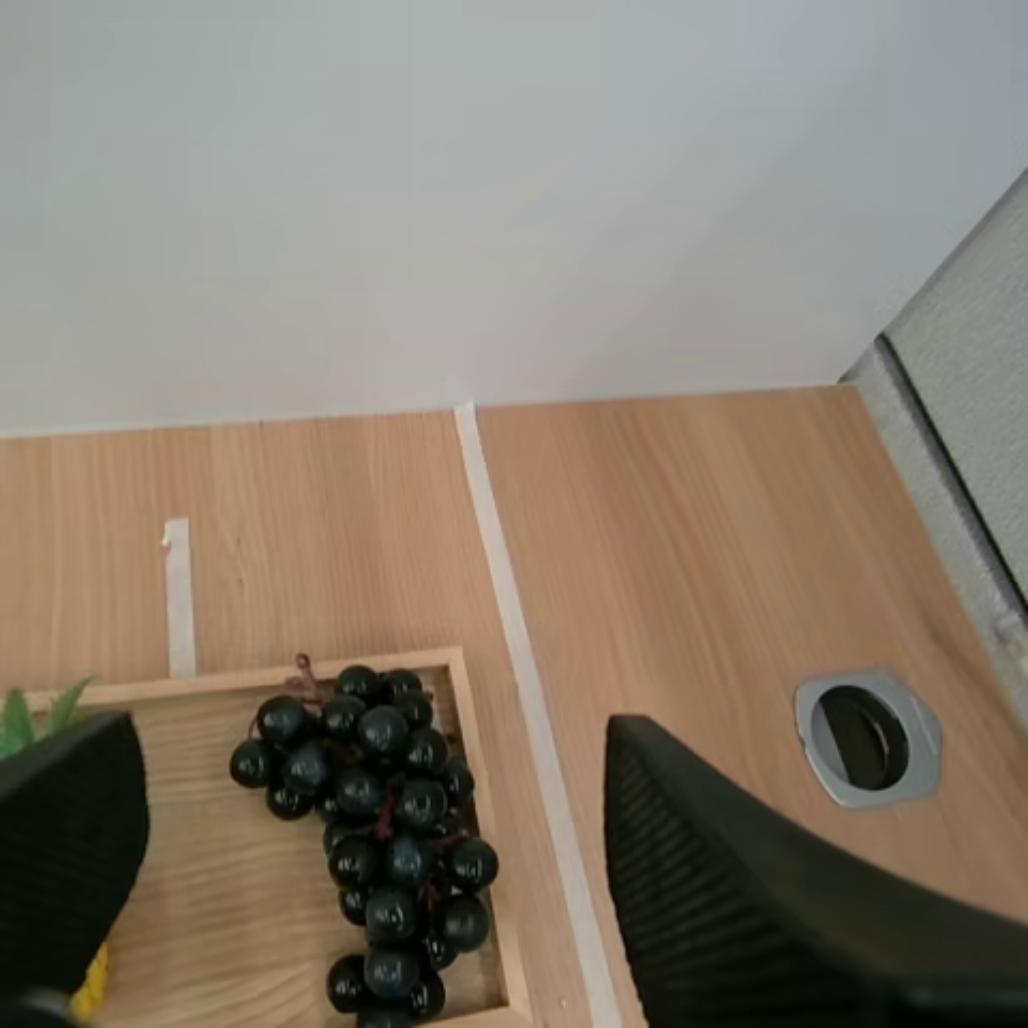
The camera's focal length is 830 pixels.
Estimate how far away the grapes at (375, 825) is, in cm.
34.2
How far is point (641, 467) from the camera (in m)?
0.490
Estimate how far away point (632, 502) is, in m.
0.478
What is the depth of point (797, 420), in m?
0.526
